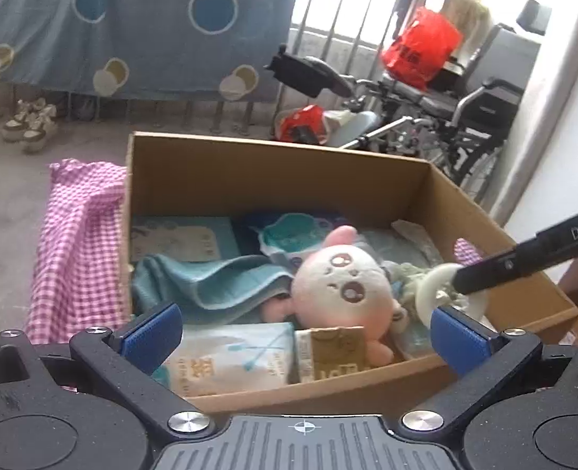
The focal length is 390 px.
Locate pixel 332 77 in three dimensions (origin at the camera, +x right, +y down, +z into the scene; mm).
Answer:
(145, -536, 1279)

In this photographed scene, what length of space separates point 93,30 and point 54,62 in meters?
0.218

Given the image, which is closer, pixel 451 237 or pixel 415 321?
pixel 415 321

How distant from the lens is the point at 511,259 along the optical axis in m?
0.184

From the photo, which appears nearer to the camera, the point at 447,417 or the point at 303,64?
the point at 447,417

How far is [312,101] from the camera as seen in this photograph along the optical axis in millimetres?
1847

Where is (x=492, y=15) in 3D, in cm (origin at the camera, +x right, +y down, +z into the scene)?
(110.5, -119.2, 171.2)

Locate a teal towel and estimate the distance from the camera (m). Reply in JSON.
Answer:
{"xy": [205, 284], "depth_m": 0.315}

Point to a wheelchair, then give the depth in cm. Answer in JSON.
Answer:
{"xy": [437, 110], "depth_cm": 120.7}

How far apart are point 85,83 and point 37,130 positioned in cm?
30.5

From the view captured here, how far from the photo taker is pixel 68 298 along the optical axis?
303mm

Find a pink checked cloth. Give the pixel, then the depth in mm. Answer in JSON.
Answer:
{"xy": [78, 236], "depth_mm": 349}

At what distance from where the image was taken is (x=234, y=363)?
11.14 inches

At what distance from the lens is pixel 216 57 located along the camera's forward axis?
1.579m

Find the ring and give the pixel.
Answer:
(437, 289)

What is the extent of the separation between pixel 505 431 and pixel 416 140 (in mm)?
1281

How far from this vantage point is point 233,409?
162 mm

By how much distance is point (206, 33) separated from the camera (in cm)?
149.7

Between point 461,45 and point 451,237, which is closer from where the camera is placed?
point 451,237

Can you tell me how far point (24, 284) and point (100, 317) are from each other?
2.421 ft

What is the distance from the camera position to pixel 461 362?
113 mm
